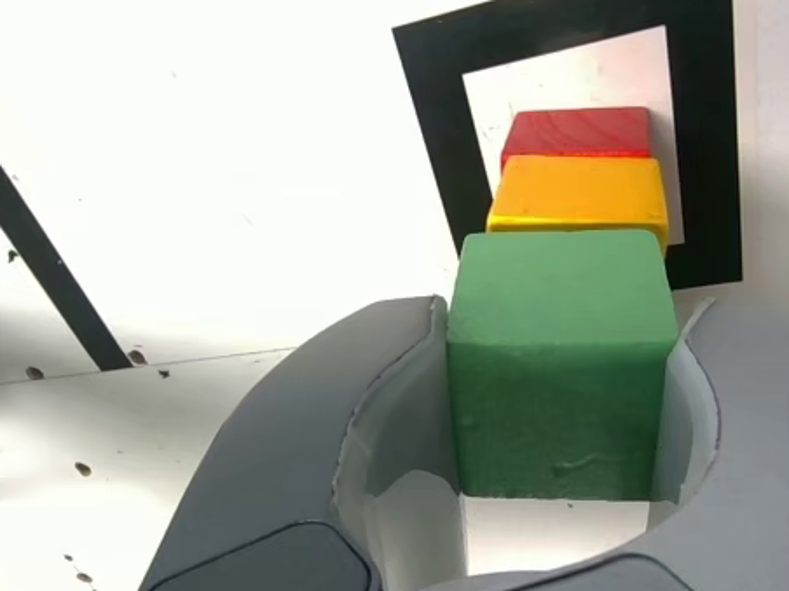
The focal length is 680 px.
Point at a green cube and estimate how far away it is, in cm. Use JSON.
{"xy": [561, 326], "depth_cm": 11.2}
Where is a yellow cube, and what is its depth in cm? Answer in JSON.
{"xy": [548, 192], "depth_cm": 16.5}
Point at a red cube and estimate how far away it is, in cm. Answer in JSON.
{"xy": [596, 131], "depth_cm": 19.4}
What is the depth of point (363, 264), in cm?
26.2
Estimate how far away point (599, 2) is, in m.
0.194
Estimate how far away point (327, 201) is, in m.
0.249
